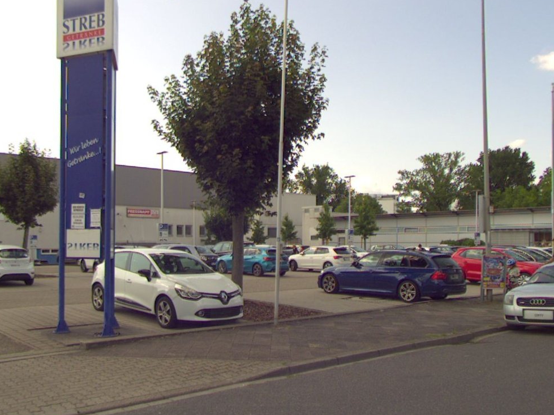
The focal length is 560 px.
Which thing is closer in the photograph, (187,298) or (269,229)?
(187,298)

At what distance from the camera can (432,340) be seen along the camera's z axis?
9.96 metres

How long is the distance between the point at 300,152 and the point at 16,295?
944 centimetres

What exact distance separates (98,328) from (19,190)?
17172 millimetres

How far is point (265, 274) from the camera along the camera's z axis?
1142 inches

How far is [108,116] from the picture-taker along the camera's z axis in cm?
961

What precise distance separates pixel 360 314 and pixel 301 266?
65.0 ft

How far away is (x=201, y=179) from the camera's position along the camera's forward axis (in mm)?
14142

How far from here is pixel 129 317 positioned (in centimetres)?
1164

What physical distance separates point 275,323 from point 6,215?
19.6 metres

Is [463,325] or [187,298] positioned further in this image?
[463,325]

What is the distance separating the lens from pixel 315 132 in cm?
1393

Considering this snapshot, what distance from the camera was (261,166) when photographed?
46.0 feet

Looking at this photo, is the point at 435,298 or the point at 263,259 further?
the point at 263,259

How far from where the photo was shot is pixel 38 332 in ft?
31.6

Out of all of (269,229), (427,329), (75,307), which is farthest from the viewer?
(269,229)

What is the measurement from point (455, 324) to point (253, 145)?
578 centimetres

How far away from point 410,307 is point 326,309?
6.45 feet

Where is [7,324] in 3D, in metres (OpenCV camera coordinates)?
(-5.16, 2.15, 10.18)

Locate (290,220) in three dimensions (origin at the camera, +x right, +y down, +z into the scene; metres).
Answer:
(1.54, 1.61, 68.79)

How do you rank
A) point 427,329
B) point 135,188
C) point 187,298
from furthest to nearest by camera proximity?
1. point 135,188
2. point 427,329
3. point 187,298

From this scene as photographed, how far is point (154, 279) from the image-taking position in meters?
11.0

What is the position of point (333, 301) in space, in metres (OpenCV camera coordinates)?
(1.52, 2.51, 15.67)
